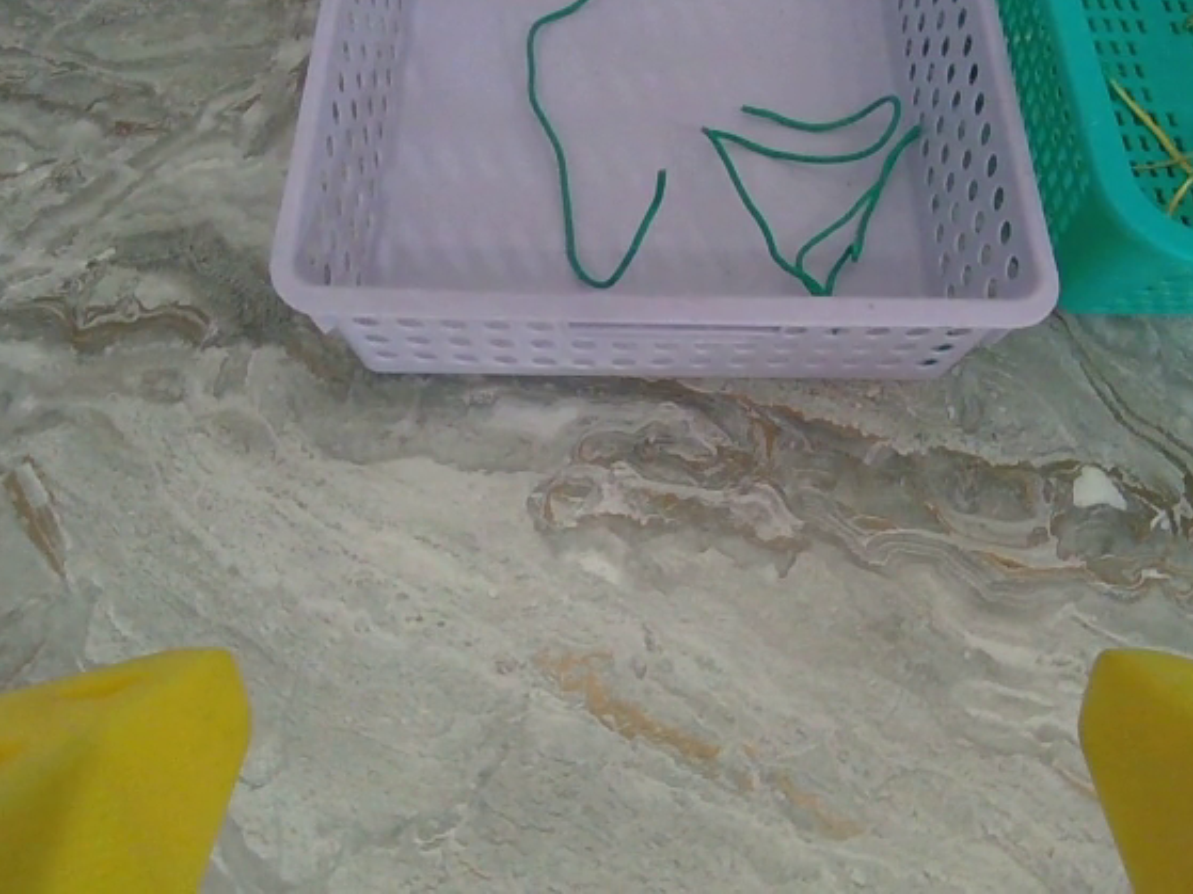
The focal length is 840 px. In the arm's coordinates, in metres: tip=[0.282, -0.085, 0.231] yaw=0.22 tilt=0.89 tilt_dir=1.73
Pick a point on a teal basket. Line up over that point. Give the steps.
Teal basket: at (1132, 252)
Going straight down, the gripper lands at: (616, 752)
Offset right in the picture ≈ 0.168 m
Offset up in the picture ≈ 0.153 m
Picture right, in the arm's axes = (cos(yaw), sin(yaw)) = (cos(0.22), sin(0.22)) = (0.976, 0.218)
Picture up, in the arm's axes = (-sin(yaw), cos(yaw)) = (-0.218, 0.976)
Move = offset right * picture right + offset up * picture up = 0.168 * (0.976, 0.218) + 0.153 * (-0.218, 0.976) = (0.131, 0.186) m
Goal = tip + move = (0.282, -0.085) + (0.131, 0.186) = (0.413, 0.101) m
Length of the move = sqrt(0.131^2 + 0.186^2) = 0.228 m
Lined up before moving (within 0.02 m)? 0.228 >= 0.02, so no
